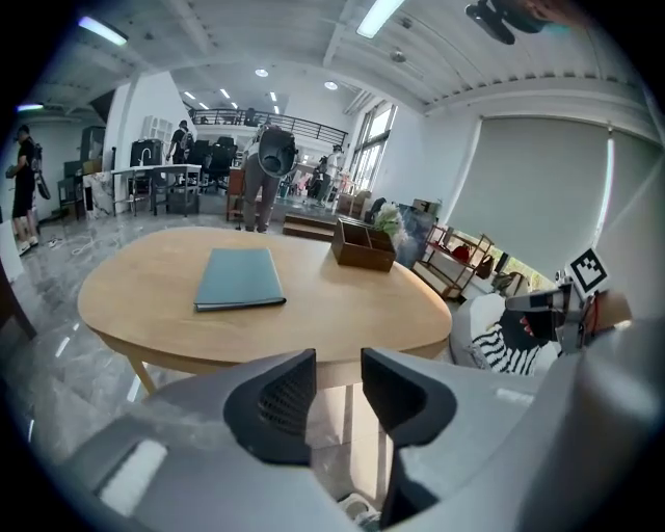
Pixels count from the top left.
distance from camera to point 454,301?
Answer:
5ft
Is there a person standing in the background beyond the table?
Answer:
Yes, there are people standing in the background.
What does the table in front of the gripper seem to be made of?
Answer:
Light-coloured wood
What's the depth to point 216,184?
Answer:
8ft
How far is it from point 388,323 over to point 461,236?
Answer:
7ft
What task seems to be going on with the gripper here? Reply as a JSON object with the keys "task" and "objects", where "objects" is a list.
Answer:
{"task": "approaching a table, perhaps to handle the items on it", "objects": ["blue-green folder or book", "brown compartmented box"]}
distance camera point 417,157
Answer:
7ft
